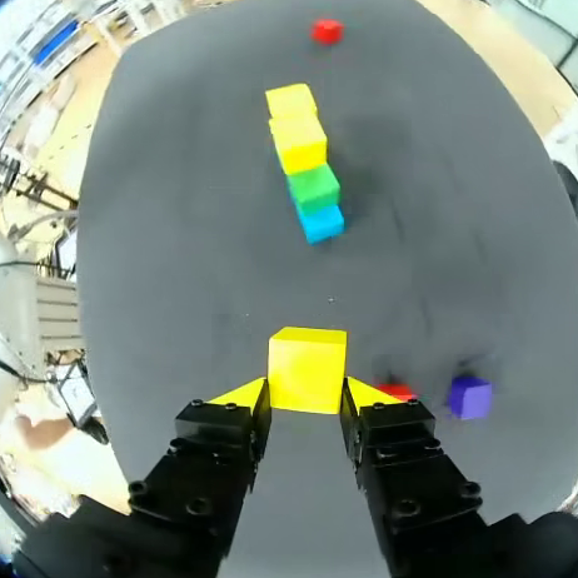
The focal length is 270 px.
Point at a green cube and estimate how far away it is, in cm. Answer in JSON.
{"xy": [315, 187], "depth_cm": 17.5}
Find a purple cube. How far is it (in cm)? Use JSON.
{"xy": [469, 399], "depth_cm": 18.3}
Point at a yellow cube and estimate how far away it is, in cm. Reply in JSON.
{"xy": [294, 99], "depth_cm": 15.3}
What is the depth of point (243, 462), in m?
0.061
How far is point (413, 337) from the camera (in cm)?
22.1
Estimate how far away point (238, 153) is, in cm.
24.6
